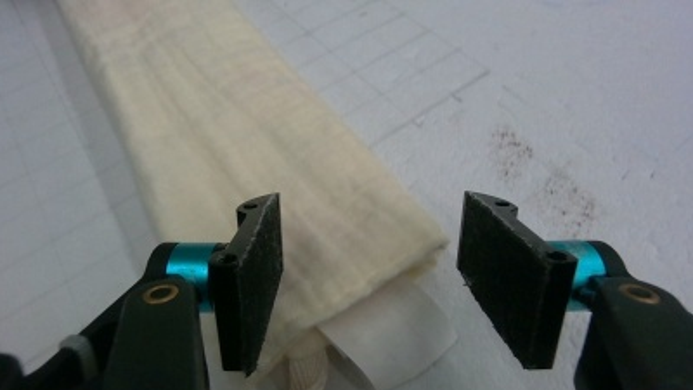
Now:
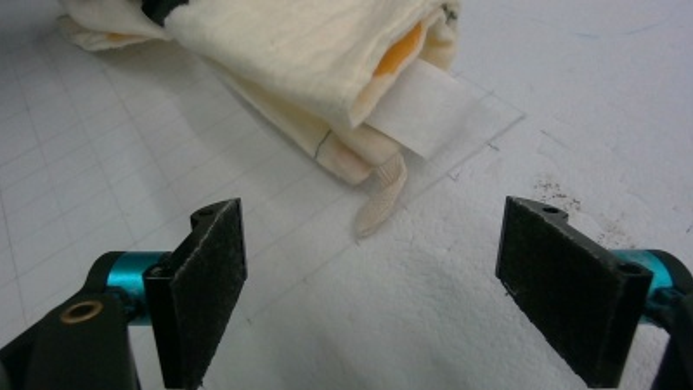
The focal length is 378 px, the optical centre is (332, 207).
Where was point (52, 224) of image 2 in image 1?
[7, 154]
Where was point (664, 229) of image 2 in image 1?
[603, 176]
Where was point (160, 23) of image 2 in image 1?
out of view
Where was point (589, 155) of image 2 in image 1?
[544, 109]
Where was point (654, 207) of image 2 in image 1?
[596, 156]
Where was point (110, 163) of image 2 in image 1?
[71, 98]
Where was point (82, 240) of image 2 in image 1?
[40, 170]
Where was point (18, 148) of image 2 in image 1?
out of view
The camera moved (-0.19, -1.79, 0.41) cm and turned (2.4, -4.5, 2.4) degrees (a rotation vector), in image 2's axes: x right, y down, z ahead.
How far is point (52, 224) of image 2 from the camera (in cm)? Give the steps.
In image 1: (7, 154)
Lens distortion: small
Corrected for the turn = (7, 154) rotated by (-2.4, 4.5, -2.4) degrees = (55, 185)
Shift in y = 185 - 224 = -39 px
Pixels from centre = 185 - 207 = -22 px
Depth = (focal length * move down - pixels from centre * move ahead) / shift = (378 * (-1.79) - (-22) * 0.41) / (-39) = (-676.62 - (-9.02)) / (-39) = -667.6 / (-39) = 17.1 cm
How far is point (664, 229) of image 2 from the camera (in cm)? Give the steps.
In image 1: (603, 176)
Lens distortion: small
Corrected for the turn = (603, 176) rotated by (-2.4, 4.5, -2.4) degrees = (648, 178)
Shift in y = 178 - 229 = -51 px
Pixels from centre = 178 - 207 = -29 px
Depth = (focal length * move down - pixels from centre * move ahead) / shift = (378 * (-1.79) - (-29) * 0.41) / (-51) = (-676.62 - (-11.89)) / (-51) = -664.73 / (-51) = 13.0 cm
